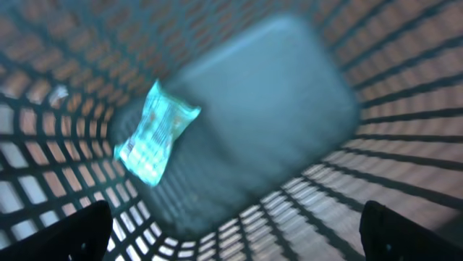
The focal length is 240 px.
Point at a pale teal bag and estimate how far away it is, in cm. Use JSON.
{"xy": [168, 115], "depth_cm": 33.2}
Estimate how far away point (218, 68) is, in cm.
37.1
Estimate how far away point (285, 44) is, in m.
0.377
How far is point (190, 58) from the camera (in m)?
0.345
